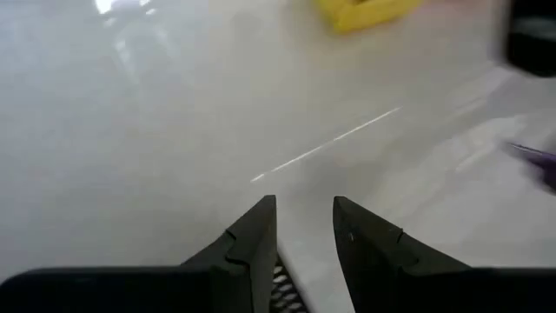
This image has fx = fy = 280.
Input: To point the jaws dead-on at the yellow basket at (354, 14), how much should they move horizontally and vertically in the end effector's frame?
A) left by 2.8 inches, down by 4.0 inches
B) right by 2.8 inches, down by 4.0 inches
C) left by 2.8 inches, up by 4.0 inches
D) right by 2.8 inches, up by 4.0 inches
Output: D) right by 2.8 inches, up by 4.0 inches
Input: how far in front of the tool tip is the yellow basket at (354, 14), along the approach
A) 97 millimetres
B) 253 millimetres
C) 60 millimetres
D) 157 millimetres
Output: B) 253 millimetres
